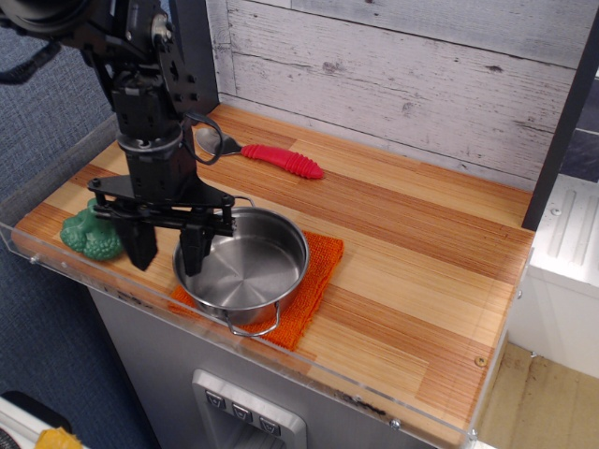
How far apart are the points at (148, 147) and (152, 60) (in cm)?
5.6
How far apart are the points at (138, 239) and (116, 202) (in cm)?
3.1
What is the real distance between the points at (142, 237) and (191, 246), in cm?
4.4
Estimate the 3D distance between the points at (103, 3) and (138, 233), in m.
0.180
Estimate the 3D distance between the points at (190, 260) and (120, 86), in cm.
13.0
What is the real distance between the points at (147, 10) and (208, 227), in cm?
15.0
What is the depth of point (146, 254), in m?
0.420
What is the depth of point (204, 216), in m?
0.382
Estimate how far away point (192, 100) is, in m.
0.360
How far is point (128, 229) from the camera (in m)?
0.391
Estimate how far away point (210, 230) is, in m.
0.390
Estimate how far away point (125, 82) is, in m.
0.332
